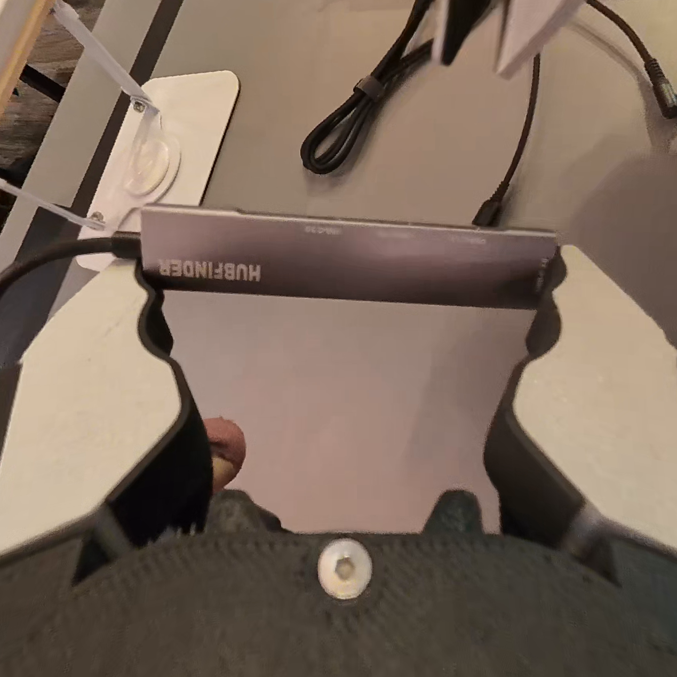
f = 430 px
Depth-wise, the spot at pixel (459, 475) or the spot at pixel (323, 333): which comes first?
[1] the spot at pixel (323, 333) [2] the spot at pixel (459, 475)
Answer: [2] the spot at pixel (459, 475)
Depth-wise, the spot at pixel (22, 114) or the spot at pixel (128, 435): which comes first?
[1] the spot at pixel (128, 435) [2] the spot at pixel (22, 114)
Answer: [1] the spot at pixel (128, 435)
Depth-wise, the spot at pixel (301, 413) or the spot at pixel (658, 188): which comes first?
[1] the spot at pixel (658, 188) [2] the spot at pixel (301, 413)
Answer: [1] the spot at pixel (658, 188)
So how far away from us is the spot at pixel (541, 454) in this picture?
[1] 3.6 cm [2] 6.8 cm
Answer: [2] 6.8 cm
